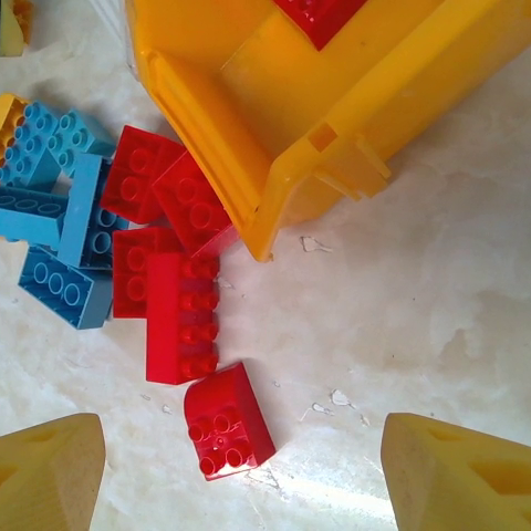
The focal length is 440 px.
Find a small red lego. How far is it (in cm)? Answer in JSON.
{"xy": [229, 431], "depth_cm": 20.4}
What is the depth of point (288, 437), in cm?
21.0
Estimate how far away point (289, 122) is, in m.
0.213
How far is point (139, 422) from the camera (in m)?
0.256
